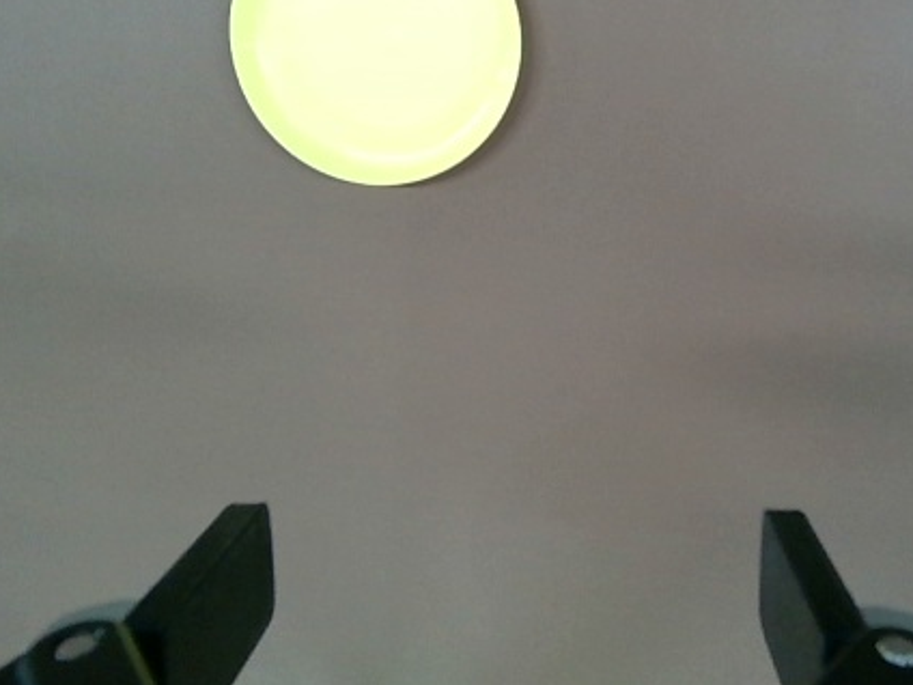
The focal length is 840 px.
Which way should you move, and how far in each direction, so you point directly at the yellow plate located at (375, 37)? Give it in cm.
11.8cm left, 13.8cm up

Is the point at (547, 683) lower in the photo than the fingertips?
yes

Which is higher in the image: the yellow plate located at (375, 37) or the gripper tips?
the yellow plate located at (375, 37)

